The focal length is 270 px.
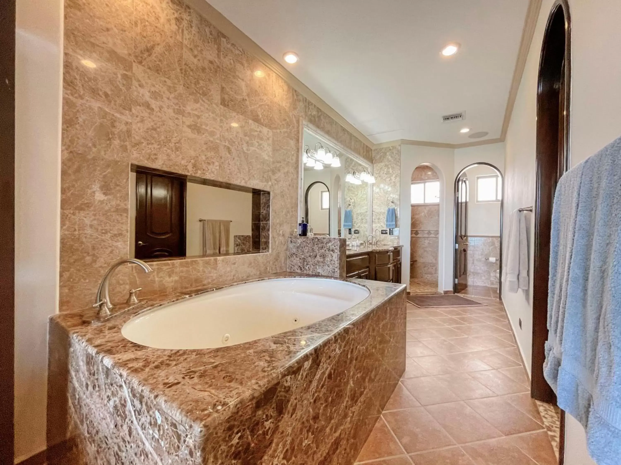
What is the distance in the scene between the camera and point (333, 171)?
371cm

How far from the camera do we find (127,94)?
151 centimetres

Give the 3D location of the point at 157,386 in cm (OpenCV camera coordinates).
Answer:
(-40, 40, 70)

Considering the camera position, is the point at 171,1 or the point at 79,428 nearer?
the point at 79,428

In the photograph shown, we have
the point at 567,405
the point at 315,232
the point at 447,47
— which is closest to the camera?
the point at 567,405

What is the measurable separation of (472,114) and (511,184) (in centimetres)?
103

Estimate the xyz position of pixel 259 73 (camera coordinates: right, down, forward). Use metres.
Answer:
(-0.45, -1.40, 2.38)

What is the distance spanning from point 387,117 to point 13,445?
13.8 ft

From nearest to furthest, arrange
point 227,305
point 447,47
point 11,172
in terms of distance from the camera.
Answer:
1. point 11,172
2. point 227,305
3. point 447,47

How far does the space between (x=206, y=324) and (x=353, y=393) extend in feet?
3.16

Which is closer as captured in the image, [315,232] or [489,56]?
[489,56]

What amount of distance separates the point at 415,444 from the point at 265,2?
2.84m

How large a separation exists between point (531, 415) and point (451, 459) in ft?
2.34

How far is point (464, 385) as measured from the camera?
192cm

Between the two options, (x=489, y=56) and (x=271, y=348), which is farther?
(x=489, y=56)

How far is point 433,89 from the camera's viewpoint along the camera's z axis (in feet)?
9.51

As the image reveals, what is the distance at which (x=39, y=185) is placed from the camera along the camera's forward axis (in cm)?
121

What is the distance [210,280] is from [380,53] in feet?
7.72

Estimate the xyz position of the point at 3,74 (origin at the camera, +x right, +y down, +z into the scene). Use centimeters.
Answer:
(-127, -65, 111)

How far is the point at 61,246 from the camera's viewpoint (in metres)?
1.29

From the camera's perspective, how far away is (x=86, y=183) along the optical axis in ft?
4.49

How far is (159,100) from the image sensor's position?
1658 mm

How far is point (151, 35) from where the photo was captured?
1.62m
